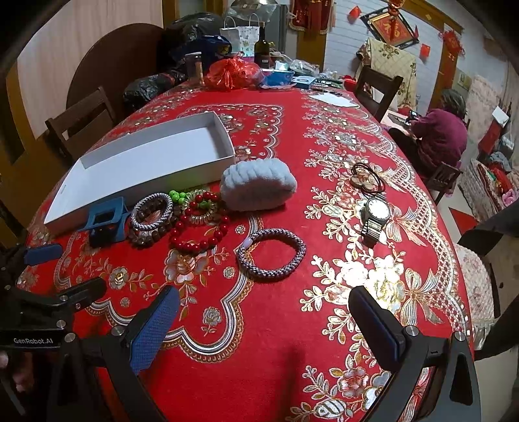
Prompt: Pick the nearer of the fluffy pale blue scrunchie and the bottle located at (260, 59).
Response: the fluffy pale blue scrunchie

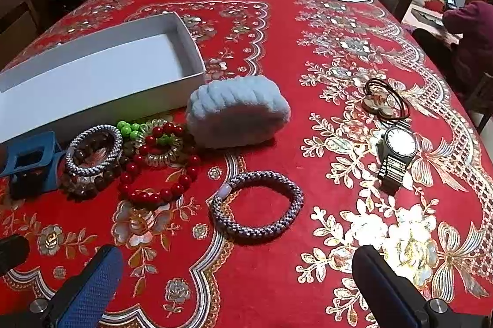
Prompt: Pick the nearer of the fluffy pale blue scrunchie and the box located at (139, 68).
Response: the fluffy pale blue scrunchie

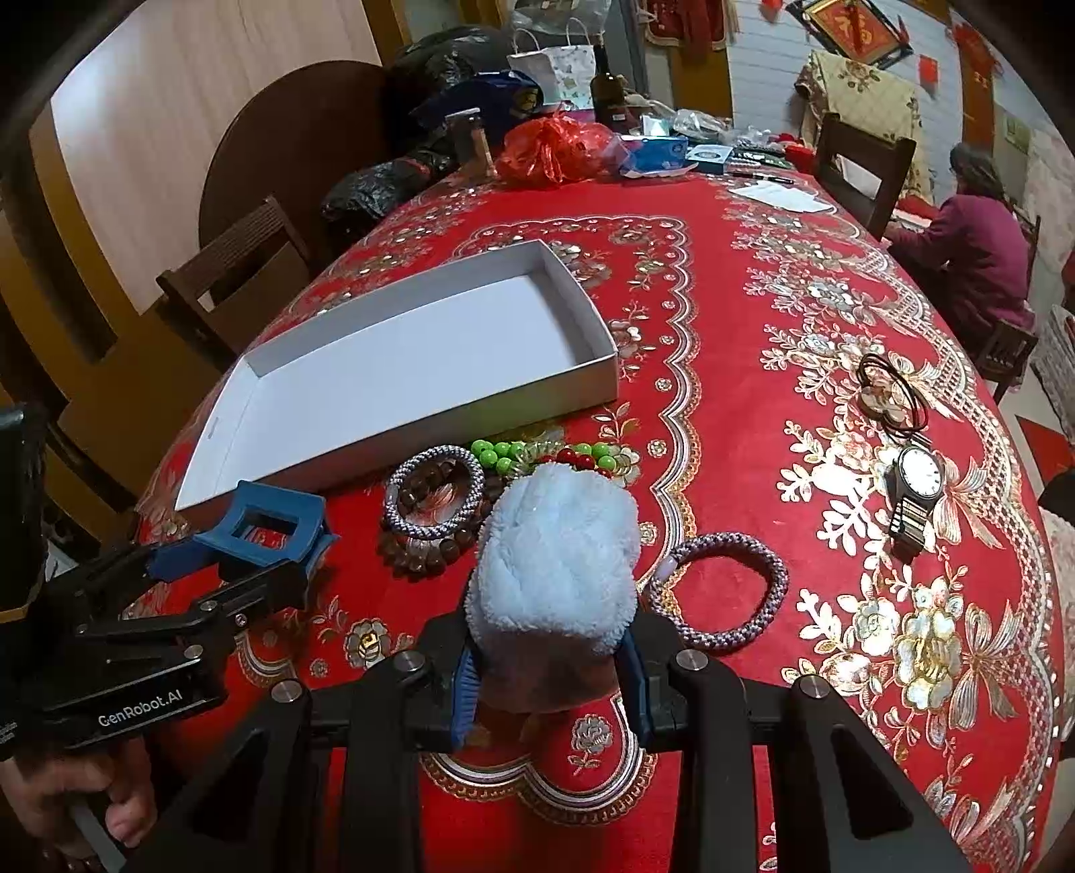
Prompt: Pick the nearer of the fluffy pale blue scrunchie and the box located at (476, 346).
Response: the fluffy pale blue scrunchie

